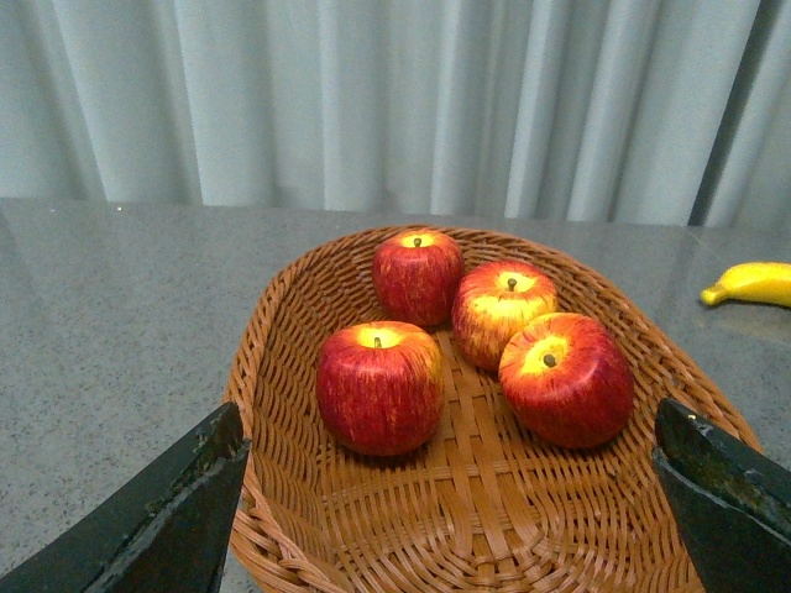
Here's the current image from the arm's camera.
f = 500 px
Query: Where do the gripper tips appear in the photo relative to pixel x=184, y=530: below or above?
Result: above
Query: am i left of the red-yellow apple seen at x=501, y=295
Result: yes
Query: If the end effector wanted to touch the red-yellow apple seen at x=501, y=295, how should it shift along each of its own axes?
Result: right by 2.3 inches, down by 3.2 inches, forward by 7.6 inches
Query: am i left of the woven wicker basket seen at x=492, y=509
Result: yes
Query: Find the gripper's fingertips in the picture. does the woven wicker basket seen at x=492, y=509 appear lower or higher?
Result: lower
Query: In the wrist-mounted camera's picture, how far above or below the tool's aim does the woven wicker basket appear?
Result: down by 5.6 inches
